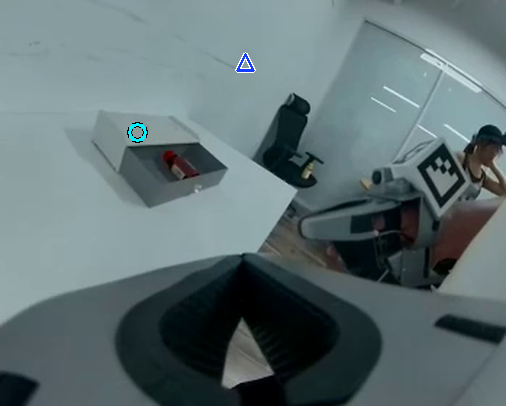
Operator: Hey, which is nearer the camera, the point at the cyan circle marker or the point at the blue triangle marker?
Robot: The point at the cyan circle marker
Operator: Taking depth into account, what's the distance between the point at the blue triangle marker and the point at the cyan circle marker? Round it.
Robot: 0.85 meters
